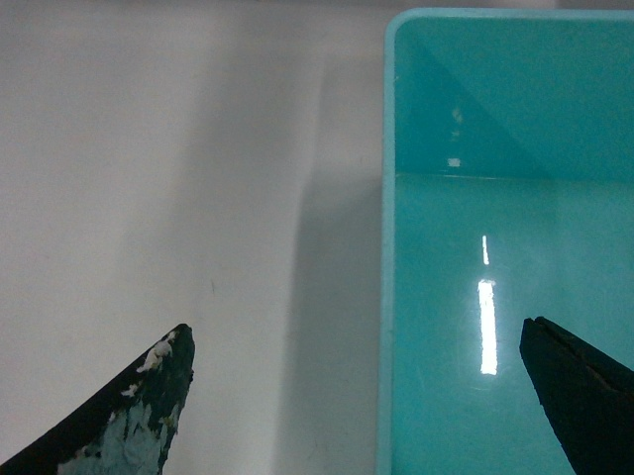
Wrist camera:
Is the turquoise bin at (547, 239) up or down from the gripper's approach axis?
down
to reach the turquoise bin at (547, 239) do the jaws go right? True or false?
true
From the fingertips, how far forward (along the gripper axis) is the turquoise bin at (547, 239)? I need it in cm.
11.7 centimetres
